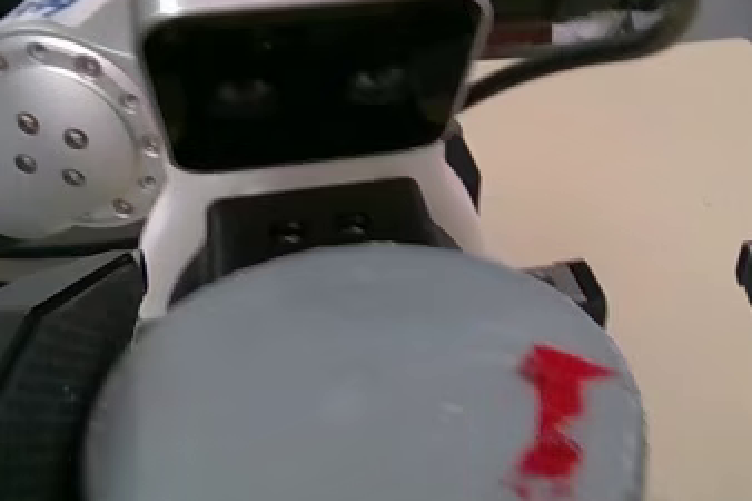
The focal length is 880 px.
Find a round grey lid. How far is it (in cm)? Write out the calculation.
Location: (363, 462)
Edge pixels: (89, 496), (644, 462)
Size in the image = sqrt((644 - 89)**2 + (496 - 462)**2) = 556 px
Real size ~ 4.5 cm
Distance = focal length * real size / size in the image = 880 * 4.5 / 556 = 7.1 cm
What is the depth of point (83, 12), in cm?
20.6
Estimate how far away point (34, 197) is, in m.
0.22
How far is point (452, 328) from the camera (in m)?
0.08
